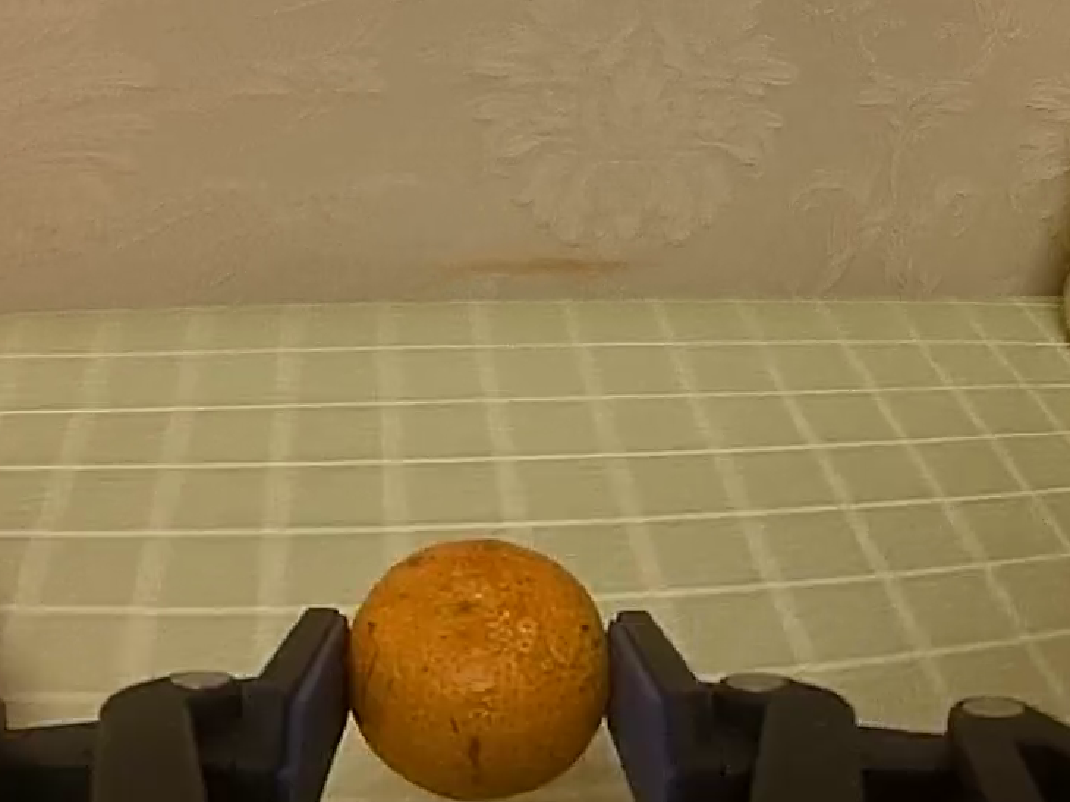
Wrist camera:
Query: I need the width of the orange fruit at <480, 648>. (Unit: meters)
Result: about 0.032 m
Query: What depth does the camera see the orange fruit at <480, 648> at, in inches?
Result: about 5.1 in
